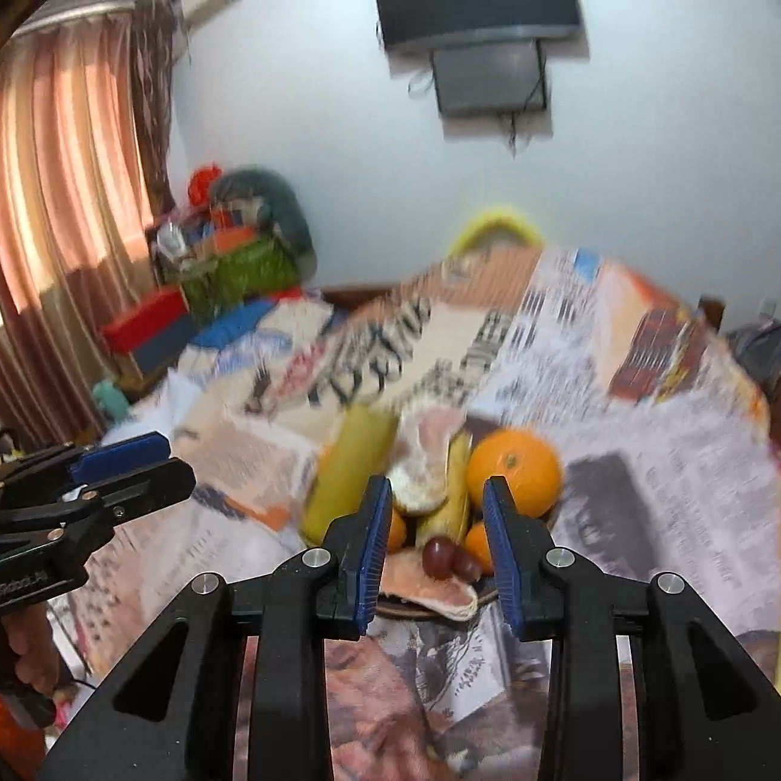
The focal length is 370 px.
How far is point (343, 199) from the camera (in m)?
1.46
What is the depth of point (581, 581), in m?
0.07
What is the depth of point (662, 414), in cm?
33.7
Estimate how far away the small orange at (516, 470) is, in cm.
25.7
